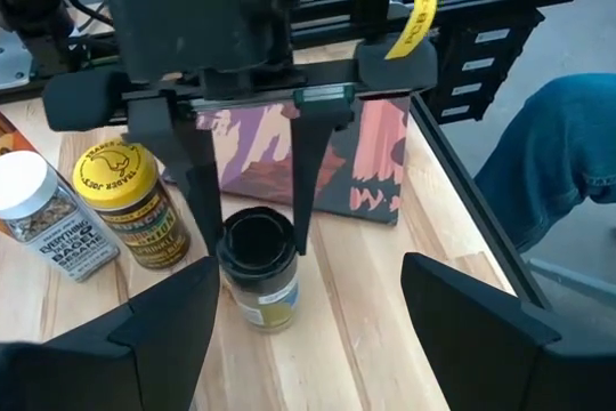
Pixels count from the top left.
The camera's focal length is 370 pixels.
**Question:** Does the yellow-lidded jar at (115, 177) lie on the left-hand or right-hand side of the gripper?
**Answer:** Left, no doubt.

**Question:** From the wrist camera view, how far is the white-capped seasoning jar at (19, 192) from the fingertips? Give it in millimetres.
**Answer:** 200 mm from the fingertips.

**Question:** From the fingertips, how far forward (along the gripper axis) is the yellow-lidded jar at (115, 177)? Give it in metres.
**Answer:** Still 0.117 m.

